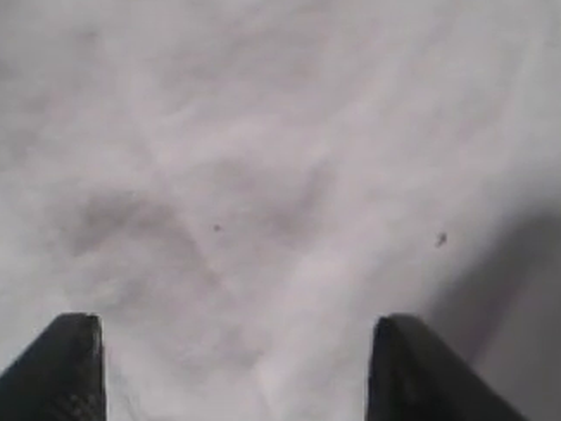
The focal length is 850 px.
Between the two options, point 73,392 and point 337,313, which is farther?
point 337,313

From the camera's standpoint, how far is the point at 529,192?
0.710 feet

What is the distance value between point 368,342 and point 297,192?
51mm

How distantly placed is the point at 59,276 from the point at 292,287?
0.055m

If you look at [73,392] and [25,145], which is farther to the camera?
[25,145]

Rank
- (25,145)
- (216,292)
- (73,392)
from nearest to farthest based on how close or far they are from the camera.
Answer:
(73,392)
(25,145)
(216,292)

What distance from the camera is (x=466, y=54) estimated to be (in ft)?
0.608

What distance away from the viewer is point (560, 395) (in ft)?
0.762

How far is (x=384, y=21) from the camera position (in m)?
0.170

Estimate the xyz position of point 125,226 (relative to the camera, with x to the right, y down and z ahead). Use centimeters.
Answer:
(-2.9, 0.3, 16.1)

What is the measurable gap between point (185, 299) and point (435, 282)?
69mm

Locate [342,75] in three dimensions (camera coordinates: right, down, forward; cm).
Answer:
(1.3, -2.7, 17.1)

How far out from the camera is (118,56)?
0.471ft

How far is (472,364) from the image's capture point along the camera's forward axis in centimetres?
23.3

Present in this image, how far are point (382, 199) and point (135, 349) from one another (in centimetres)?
6.3

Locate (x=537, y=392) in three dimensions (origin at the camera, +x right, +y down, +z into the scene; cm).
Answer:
(6.7, 4.7, 23.2)

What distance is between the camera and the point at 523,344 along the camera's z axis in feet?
0.763

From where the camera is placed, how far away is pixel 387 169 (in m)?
0.189

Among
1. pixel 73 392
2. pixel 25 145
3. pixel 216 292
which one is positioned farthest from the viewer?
pixel 216 292

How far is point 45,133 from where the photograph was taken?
0.144m

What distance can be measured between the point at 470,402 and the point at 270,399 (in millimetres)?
112

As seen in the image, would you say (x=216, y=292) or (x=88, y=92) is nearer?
(x=88, y=92)

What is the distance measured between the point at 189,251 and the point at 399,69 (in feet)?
0.189
